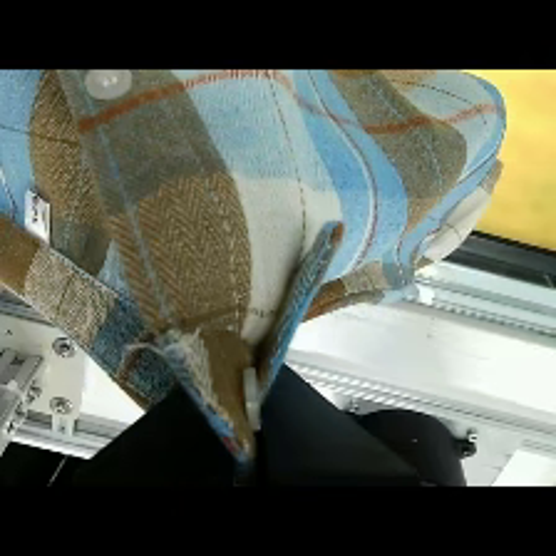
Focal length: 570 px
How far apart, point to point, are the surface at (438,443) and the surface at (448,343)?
Roughly 8.1 cm
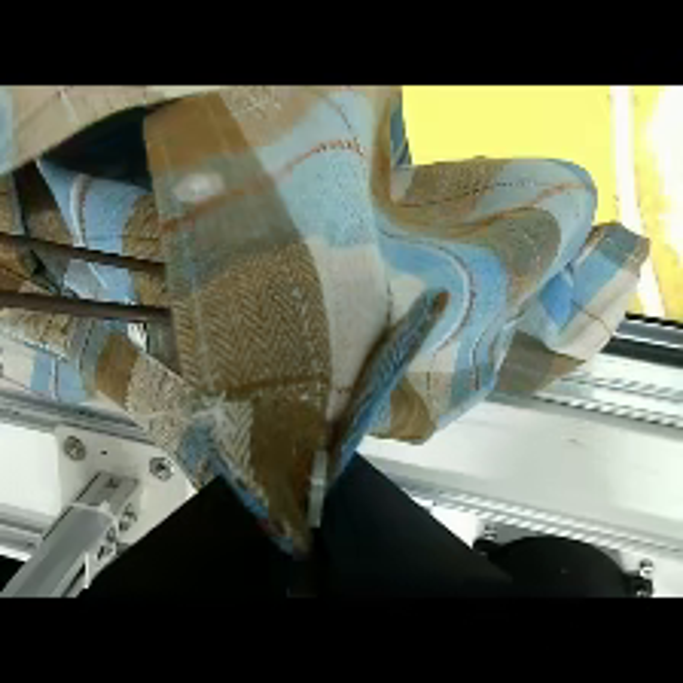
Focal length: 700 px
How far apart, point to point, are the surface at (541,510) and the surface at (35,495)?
Roughly 41.1 cm
